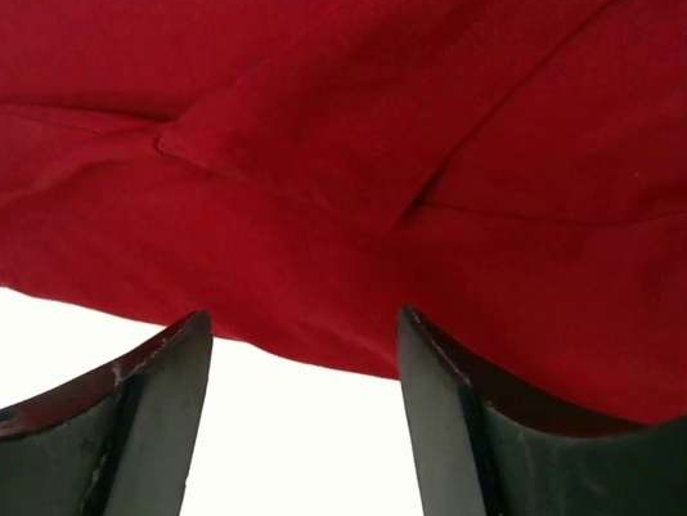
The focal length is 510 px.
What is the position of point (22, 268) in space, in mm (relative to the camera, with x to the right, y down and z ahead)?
(-215, 7, 329)

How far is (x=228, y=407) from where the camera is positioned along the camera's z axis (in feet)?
0.949

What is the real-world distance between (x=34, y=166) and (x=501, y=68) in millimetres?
258

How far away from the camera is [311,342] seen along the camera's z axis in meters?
0.247

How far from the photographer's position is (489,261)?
19.1 centimetres

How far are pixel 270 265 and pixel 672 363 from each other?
6.43 inches

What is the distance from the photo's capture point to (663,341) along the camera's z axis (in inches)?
6.87

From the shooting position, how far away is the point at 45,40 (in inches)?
10.07

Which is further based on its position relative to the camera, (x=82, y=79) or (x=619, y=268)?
(x=82, y=79)

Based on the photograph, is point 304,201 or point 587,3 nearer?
point 587,3

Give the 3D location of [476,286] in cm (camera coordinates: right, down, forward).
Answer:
(5.1, 1.1, 19.7)

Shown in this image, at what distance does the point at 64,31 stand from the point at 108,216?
97 millimetres

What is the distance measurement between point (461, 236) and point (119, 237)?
0.626 ft

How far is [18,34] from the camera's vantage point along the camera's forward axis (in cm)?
26.3

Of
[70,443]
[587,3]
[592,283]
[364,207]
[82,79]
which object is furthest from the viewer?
[82,79]

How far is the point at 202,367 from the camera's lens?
0.134 m

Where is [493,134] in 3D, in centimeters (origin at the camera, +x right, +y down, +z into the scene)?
(5.3, -4.3, 18.0)

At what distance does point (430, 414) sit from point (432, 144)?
11.1 cm

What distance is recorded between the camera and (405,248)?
0.673ft

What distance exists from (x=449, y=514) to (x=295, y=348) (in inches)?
6.60

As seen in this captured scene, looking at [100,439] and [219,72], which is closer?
[100,439]

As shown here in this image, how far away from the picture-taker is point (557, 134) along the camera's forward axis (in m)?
0.171

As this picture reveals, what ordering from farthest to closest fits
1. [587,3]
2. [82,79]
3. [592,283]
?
[82,79]
[592,283]
[587,3]
